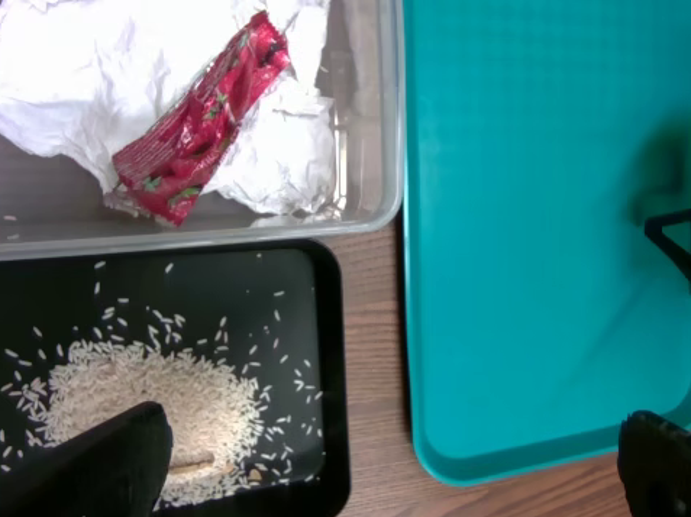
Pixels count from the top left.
The left/right gap between the gripper fingers and the teal tray near (564,335) measures 14.0 cm right.
For the jaws to point directly at the red wrapper near (165,165), the camera frame direction is up.
Laterally, the red wrapper near (165,165) lies away from the gripper tips by 11.7 cm left.
